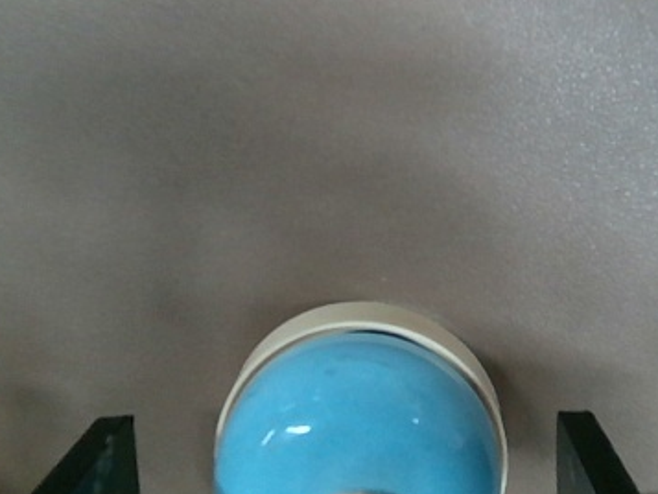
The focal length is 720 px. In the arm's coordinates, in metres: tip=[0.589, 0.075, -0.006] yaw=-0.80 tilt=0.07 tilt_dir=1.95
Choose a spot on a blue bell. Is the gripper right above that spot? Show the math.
Blue bell: pixel (354, 411)
Going straight down, the gripper lands at: (346, 426)
Error right in the image ≈ 0.005 m
Error up in the image ≈ 0.017 m
Image right, in the arm's axes = (cos(yaw), sin(yaw)) = (cos(-0.80), sin(-0.80)) = (0.697, -0.717)
Image up, in the arm's axes = (-sin(yaw), cos(yaw)) = (0.717, 0.697)
Move = error right * image right + error up * image up = 0.005 * (0.697, -0.717) + 0.017 * (0.717, 0.697) = (0.016, 0.008) m
New position = tip + move = (0.589, 0.075) + (0.016, 0.008) = (0.605, 0.083) m
Length of the move = sqrt(0.016^2 + 0.008^2) = 0.018 m
Lined up (within 0.02 m)? 0.018 < 0.02, so yes
